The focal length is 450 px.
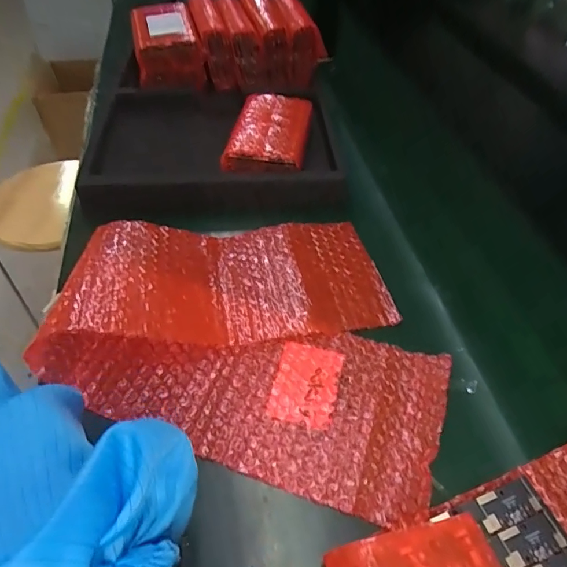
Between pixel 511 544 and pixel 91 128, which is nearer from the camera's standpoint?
pixel 511 544

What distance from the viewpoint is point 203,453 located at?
32.0 cm

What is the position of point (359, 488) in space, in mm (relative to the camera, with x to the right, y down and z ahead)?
(51, 139, 305)

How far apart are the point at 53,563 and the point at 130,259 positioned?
28.2 cm

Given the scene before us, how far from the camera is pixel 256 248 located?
0.449 meters

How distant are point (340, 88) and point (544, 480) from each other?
1078 mm

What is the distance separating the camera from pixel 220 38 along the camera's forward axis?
1.934ft

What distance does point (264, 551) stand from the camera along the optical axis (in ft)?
0.925

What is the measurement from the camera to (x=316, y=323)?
39.0 centimetres

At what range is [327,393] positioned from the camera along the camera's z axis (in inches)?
13.88

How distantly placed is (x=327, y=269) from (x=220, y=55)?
0.407 metres

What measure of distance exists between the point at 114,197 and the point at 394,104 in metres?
1.140

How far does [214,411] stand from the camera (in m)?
0.337

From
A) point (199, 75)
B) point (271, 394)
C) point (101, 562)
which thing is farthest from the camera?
point (199, 75)

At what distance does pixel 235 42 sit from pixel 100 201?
286mm

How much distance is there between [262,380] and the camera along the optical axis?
1.175 ft

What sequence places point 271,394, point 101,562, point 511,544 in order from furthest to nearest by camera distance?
point 271,394, point 511,544, point 101,562

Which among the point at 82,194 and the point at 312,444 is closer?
the point at 312,444

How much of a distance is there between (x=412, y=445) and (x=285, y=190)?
0.294 meters

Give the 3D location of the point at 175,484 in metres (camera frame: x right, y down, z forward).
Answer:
(-0.052, 0.097, 0.216)

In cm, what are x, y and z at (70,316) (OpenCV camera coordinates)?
(-15.7, 2.5, 33.0)

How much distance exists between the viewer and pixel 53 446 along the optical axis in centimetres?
20.0

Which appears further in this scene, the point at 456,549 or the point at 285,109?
the point at 285,109
